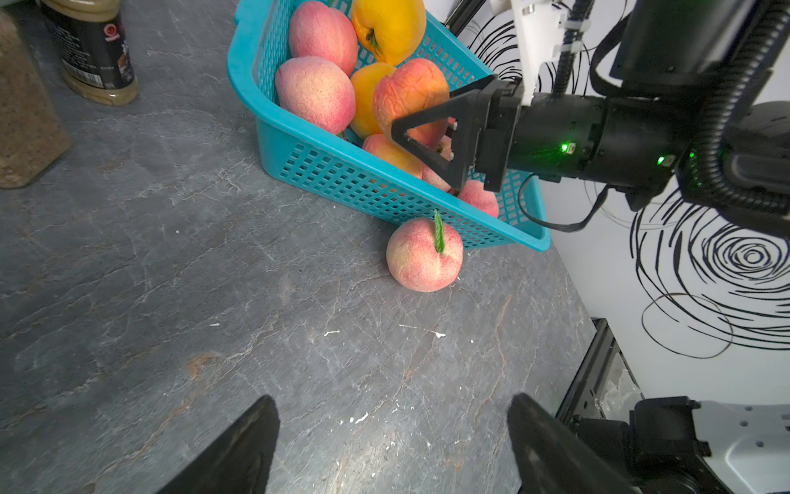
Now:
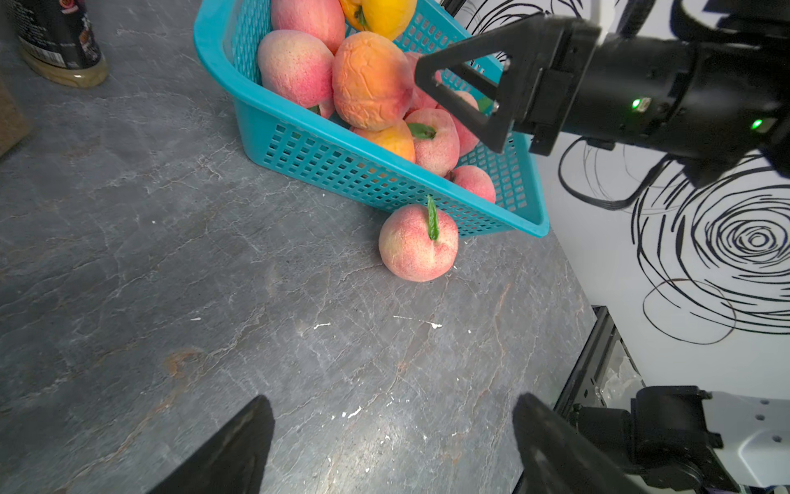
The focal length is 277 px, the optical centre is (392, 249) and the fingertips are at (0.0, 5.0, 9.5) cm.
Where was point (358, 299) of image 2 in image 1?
[366, 308]
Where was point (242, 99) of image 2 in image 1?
[265, 120]
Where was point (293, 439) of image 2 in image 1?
[304, 442]
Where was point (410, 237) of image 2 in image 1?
[418, 250]
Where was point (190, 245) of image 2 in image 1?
[210, 254]
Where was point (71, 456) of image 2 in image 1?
[99, 452]
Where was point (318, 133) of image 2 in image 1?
[334, 151]
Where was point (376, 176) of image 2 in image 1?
[386, 191]
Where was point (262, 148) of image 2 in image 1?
[280, 163]
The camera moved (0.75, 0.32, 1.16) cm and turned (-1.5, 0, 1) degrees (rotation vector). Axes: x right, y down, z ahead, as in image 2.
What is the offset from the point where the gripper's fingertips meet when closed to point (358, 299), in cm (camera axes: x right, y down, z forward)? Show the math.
In image 1: (366, 308)
Lens distortion: small
Without the rotation = (366, 308) rotated by (1.5, 0, -1) degrees = (367, 301)
Disparity in x = 367 − 358 = 9 px, too small to triangulate
Estimated depth ≈ 27.1 cm
Right of the camera ≈ -3.3 cm
Down from the camera ≈ 4.6 cm
From the fingertips = (right, down, depth) − fingertips = (-3.3, 4.6, 27.1) − (0.0, 5.0, 9.5) = (-3.3, -0.4, 17.6) cm
Between the fingers? no
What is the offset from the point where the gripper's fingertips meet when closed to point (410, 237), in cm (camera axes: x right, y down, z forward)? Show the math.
In image 1: (418, 250)
Lens distortion: small
Without the rotation = (418, 250) rotated by (1.5, 0, -1) degrees = (418, 242)
Disparity in x = 418 − 410 = 8 px, too small to triangulate
Estimated depth ≈ 25.0 cm
Right of the camera = (x − centre x) × depth ÷ focal length = (410 − 392) × 25.0 ÷ 277 = 1.6 cm
Down from the camera = (y − centre y) × depth ÷ focal length = (237 − 249) × 25.0 ÷ 277 = -1.1 cm
From the fingertips = (right, down, depth) − fingertips = (1.6, -1.1, 25.0) − (0.0, 5.0, 9.5) = (1.6, -6.1, 15.5) cm
Between the fingers? no
